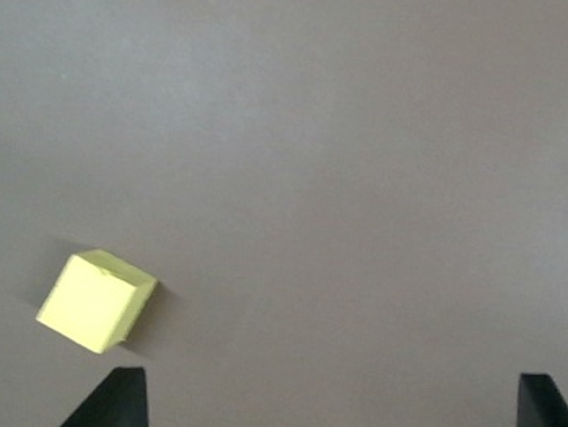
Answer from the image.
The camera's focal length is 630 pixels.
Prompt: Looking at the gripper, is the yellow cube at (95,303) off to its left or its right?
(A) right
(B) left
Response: (B)

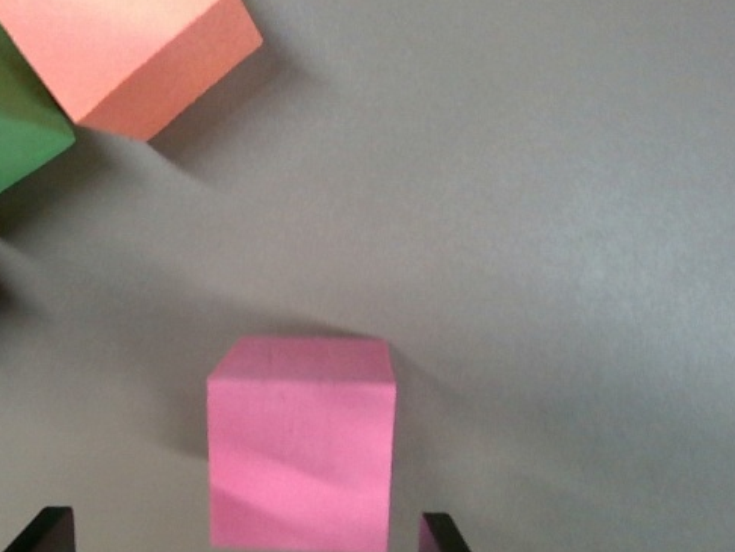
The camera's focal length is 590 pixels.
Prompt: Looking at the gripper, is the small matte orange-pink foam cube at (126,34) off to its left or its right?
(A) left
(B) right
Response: (A)

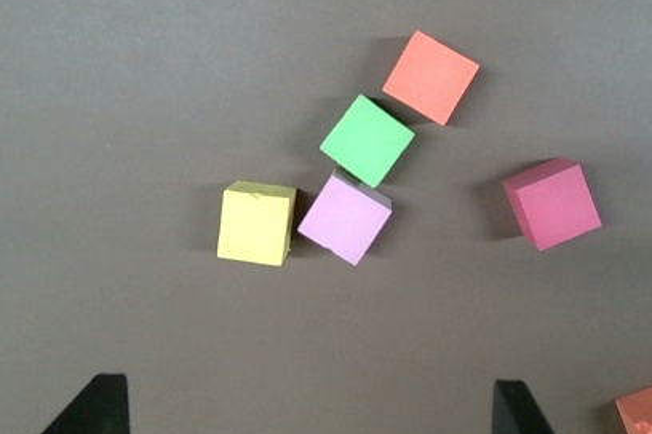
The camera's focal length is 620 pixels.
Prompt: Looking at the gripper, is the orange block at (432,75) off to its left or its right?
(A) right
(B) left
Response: (A)

